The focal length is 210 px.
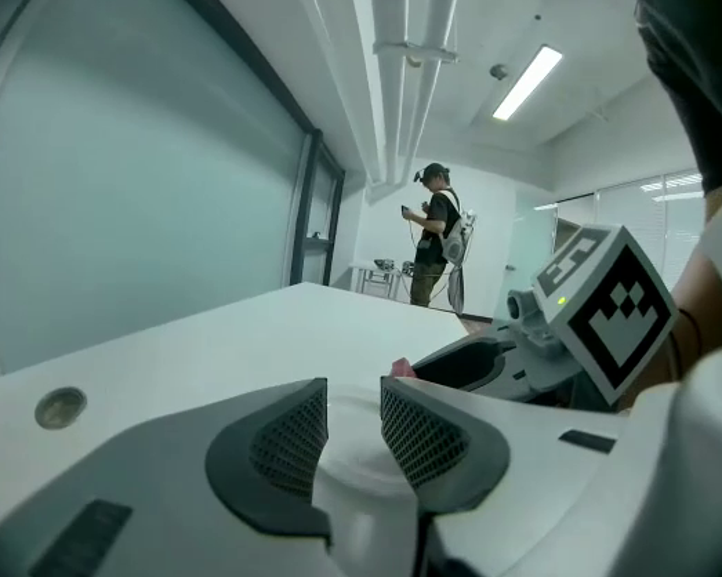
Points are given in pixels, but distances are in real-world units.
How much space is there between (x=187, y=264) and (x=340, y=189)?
1942 millimetres

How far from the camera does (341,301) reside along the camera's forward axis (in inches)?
26.94

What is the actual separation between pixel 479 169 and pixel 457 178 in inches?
17.64

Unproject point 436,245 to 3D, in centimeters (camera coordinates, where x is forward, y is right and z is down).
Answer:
(169.3, 64.6, -36.8)

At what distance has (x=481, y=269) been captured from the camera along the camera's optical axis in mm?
3244

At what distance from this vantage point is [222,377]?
0.231 meters

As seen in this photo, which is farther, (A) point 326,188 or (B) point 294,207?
(A) point 326,188

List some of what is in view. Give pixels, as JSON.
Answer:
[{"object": "meat", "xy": [401, 366]}]

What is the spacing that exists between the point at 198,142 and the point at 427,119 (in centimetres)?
362.2

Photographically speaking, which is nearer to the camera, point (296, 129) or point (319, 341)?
point (319, 341)

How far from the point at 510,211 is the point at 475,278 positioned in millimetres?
1299

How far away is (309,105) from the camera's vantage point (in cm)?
99.1

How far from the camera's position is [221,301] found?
3.084ft

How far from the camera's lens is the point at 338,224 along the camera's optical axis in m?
2.385

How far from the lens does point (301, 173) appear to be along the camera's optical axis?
1.374 meters

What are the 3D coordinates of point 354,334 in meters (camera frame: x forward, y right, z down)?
(0.462, -0.015, 0.104)

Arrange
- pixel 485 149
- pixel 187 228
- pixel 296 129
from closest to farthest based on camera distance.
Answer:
1. pixel 187 228
2. pixel 296 129
3. pixel 485 149

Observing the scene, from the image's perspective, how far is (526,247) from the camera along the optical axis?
10.022 ft
